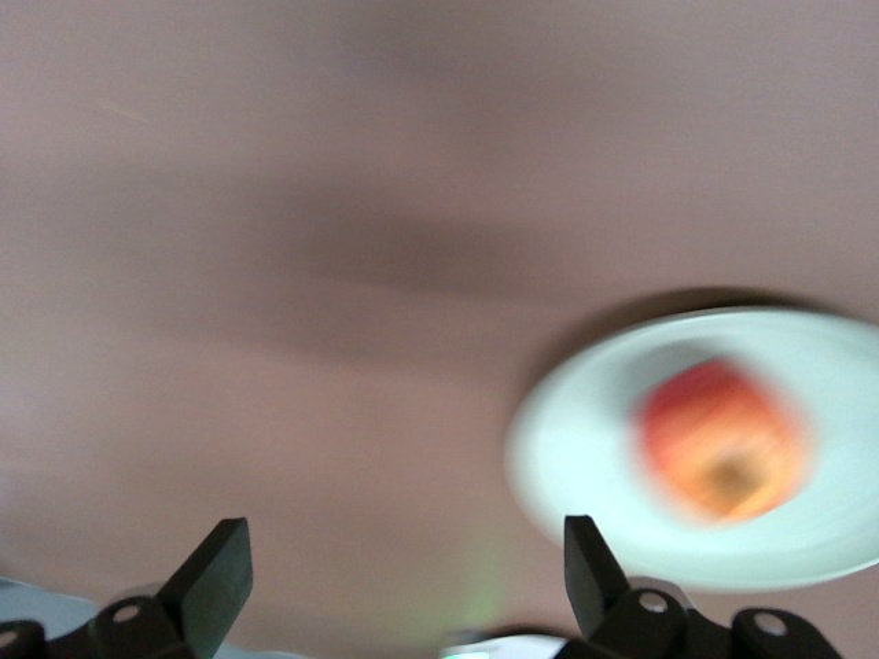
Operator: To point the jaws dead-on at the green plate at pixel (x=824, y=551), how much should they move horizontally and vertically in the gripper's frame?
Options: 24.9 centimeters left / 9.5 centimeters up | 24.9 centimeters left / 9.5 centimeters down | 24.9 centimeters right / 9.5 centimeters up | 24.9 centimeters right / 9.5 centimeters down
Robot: 24.9 centimeters right / 9.5 centimeters down
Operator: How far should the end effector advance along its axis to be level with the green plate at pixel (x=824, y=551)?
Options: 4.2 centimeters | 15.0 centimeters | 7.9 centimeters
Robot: 15.0 centimeters
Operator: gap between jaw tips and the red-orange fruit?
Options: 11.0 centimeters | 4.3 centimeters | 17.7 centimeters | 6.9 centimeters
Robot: 17.7 centimeters
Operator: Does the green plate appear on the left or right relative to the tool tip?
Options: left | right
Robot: right
